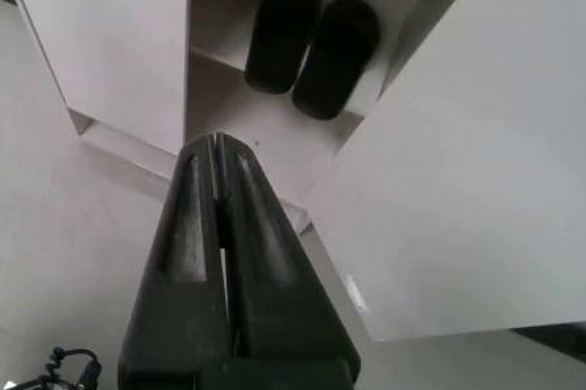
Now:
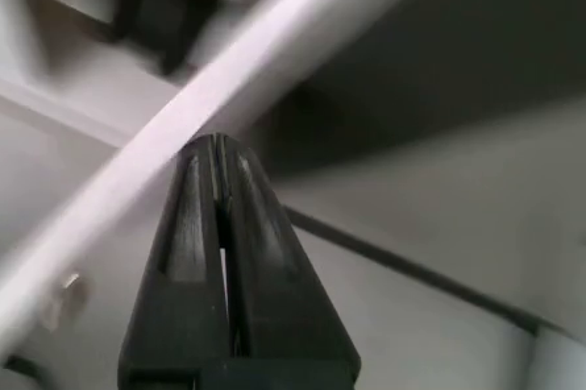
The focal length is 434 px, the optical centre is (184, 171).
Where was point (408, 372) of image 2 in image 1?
out of view
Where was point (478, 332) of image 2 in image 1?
out of view
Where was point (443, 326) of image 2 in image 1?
out of view
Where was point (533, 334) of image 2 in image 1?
out of view
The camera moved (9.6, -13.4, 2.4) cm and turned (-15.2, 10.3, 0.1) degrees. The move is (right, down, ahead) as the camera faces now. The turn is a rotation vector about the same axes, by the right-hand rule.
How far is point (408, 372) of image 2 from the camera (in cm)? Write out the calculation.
In image 1: out of view, so can't triangulate
Estimated depth ≈ 100.1 cm
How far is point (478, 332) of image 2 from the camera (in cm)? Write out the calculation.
In image 1: out of view, so can't triangulate
Estimated depth ≈ 103.0 cm
